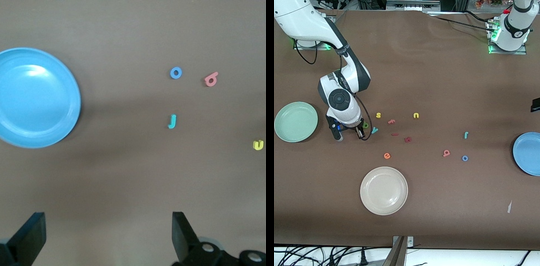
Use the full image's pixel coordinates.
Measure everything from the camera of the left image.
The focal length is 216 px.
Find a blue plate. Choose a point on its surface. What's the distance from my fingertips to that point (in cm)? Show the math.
Where the fingertips would meet: at (109, 216), depth ≈ 16.4 cm
Blue plate: at (27, 97), depth ≈ 43.6 cm
Forward = object depth - fingertip depth = 43.6 - 16.4 = 27.2 cm
Right of the fingertips ≈ -18.5 cm
Down from the fingertips ≈ -13.9 cm
Total distance = sqrt(forward^2 + right^2 + down^2) = sqrt(27.2^2 + (-18.5)^2 + (-13.9)^2) = 35.7 cm
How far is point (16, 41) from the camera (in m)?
0.41
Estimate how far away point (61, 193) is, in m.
0.51
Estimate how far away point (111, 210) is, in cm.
54.7
